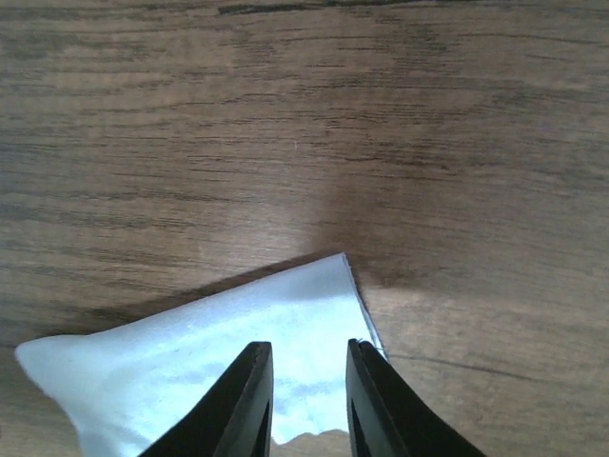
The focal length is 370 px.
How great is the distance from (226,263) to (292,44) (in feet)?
0.23

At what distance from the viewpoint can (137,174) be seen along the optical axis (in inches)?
4.73

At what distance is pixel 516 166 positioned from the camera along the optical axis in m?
0.10

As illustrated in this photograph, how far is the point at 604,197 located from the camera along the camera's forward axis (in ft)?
0.32

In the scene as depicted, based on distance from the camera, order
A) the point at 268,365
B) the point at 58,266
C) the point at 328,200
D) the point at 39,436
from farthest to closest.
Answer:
the point at 39,436
the point at 58,266
the point at 328,200
the point at 268,365

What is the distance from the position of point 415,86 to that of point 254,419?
0.288 feet

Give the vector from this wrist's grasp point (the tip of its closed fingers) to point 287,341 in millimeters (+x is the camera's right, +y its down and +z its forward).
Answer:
(-7, 4, 31)

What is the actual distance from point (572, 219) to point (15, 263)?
0.19 meters

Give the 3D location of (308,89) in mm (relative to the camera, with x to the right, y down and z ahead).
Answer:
(2, -38, 102)

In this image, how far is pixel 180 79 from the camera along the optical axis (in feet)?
0.35

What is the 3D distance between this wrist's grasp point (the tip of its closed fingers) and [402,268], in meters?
0.04

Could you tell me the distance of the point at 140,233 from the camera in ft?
0.42

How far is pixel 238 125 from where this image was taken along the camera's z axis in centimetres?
10.9

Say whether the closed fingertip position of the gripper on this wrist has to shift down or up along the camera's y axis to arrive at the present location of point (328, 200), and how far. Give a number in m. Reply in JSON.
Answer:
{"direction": "up", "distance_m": 0.043}

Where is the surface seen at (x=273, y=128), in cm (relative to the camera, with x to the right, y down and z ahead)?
(-0.8, -2.9, 10.8)

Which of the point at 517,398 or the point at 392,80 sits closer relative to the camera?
the point at 392,80

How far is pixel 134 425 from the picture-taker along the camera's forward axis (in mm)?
153

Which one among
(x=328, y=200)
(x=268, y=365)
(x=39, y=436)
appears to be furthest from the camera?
(x=39, y=436)

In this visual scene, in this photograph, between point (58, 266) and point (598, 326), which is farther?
point (58, 266)

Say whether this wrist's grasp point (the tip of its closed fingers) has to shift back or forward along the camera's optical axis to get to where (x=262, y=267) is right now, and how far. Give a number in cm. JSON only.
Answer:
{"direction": "forward", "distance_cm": 2.7}

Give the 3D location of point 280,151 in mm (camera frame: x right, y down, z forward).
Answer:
(-7, -22, 109)

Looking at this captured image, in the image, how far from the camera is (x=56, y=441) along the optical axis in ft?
0.56

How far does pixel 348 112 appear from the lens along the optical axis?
0.10 metres

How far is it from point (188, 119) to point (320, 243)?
0.179ft

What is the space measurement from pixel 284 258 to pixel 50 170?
0.09 metres

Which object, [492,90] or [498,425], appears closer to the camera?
[492,90]

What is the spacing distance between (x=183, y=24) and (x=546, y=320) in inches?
5.37
